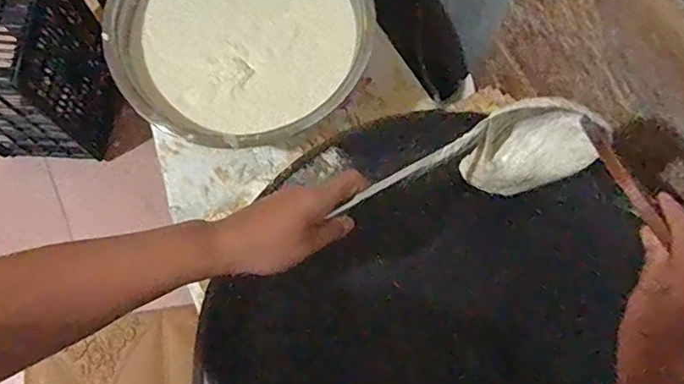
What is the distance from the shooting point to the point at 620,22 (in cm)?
66.1

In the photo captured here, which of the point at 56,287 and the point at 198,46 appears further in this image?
the point at 198,46

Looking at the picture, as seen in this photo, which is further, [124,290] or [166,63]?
[166,63]

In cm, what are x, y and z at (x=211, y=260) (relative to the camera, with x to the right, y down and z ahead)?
(-10.2, 5.3, 41.5)

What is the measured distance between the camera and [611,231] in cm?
55.5

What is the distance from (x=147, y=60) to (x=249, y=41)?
0.537 feet

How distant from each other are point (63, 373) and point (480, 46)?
1181 millimetres

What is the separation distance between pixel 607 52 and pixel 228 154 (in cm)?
57.7

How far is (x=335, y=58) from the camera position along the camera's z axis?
33.70 inches

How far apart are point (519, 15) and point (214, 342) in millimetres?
649

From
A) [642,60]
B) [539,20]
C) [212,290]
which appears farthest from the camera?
[539,20]

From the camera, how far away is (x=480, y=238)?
23.97 inches

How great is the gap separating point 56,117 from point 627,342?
1388 mm

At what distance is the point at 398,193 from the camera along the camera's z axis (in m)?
0.606

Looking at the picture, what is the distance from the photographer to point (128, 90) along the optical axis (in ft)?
2.690

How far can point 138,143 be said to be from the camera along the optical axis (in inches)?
59.77

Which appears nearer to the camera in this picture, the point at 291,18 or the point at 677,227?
the point at 677,227

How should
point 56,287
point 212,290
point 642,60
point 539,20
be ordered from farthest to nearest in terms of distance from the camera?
point 539,20
point 642,60
point 212,290
point 56,287

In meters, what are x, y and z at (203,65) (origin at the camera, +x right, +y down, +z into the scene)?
(-0.222, -0.201, 0.849)

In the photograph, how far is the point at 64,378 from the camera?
1.273m

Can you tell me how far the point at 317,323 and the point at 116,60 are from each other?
53.0 centimetres

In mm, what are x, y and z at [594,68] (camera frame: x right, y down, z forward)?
(333, -164, 738)

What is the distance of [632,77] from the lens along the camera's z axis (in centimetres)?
67.9
